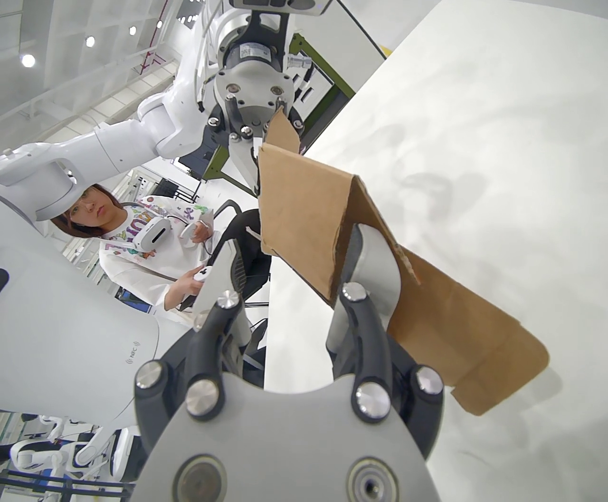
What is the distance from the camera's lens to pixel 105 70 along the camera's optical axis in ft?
15.613

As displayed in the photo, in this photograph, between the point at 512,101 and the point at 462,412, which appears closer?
the point at 462,412

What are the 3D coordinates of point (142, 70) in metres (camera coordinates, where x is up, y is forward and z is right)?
(4.295, 5.463, -3.967)

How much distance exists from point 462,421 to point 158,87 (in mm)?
7622

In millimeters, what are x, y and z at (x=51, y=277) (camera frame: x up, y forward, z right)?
(-58, 314, -369)

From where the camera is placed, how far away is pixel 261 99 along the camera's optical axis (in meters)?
0.195

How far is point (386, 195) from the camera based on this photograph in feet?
1.084

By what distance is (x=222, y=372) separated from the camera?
0.207 ft

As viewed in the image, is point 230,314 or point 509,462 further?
point 509,462

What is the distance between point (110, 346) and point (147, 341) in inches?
2.43

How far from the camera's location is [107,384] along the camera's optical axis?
0.349 m

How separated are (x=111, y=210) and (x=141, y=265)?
22.0cm

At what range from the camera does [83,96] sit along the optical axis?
179.87 inches

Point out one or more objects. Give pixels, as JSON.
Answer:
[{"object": "carton", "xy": [304, 209]}]

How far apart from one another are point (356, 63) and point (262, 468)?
1490 millimetres

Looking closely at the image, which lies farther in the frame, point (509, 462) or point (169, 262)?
point (169, 262)

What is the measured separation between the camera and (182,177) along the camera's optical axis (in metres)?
4.955

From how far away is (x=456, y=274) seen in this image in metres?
0.213
